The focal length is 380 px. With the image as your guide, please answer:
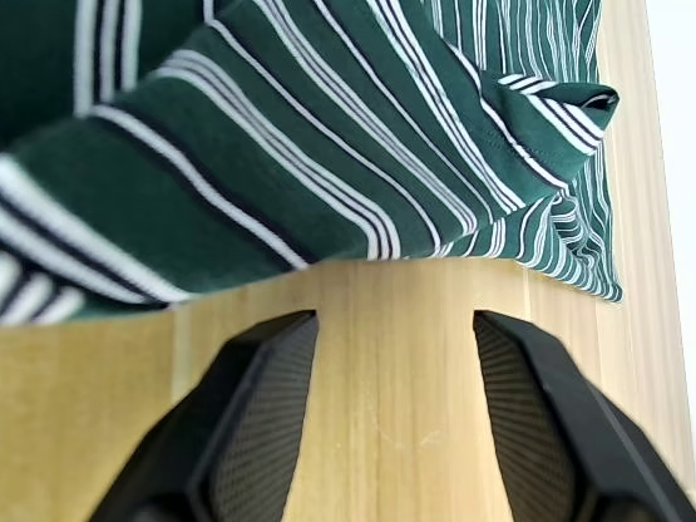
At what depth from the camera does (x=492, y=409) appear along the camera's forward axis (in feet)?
0.269

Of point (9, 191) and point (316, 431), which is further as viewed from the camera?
point (316, 431)

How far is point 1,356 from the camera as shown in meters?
0.078

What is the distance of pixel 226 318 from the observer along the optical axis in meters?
0.101

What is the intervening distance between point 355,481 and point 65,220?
116 mm

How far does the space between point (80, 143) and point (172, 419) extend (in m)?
0.063

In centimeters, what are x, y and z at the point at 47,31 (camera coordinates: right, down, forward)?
(-6.4, -4.9, 8.6)

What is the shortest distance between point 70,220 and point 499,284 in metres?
0.190

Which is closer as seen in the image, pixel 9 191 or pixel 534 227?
pixel 9 191

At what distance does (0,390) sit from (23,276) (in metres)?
0.024

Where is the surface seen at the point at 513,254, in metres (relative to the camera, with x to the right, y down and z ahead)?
(0.089, -0.004, 0.204)

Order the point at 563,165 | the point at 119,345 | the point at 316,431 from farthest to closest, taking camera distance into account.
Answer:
the point at 563,165 > the point at 316,431 > the point at 119,345

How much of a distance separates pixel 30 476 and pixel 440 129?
0.153m

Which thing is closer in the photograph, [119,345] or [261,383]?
[261,383]

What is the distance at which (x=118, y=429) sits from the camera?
0.288 ft

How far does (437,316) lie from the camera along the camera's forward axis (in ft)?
0.560

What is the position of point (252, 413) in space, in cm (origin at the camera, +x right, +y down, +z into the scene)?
(-1.6, 2.6, 6.3)

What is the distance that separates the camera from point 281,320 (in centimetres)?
8.4

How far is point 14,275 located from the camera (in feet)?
0.261

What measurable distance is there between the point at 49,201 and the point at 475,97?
14.2 centimetres

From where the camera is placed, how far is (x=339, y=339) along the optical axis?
0.432 feet

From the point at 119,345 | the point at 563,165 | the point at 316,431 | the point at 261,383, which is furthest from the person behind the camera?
the point at 563,165

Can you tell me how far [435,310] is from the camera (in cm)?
17.1
